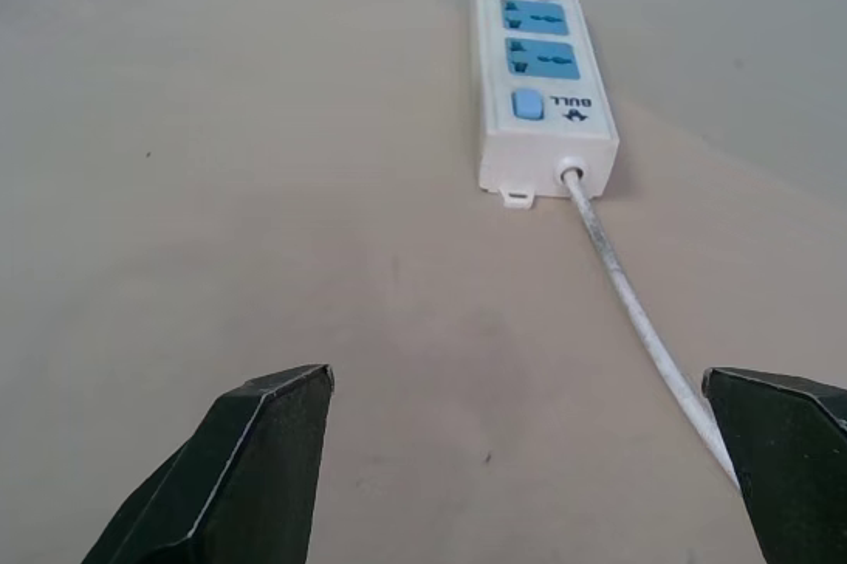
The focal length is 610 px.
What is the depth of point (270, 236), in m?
0.246
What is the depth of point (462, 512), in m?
0.188
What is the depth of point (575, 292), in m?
0.250
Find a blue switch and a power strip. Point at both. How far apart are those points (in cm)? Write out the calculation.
Blue switch: pixel (527, 99), depth ≈ 26.8 cm
Power strip: pixel (547, 123), depth ≈ 26.3 cm
Offset across the image ≈ 1.5 cm
Depth offset = 26.8 − 26.3 = 0.5 cm
Straight-line distance = √(offset across the image² + depth offset²) = √(1.5² + 0.5²) = 1.6 cm
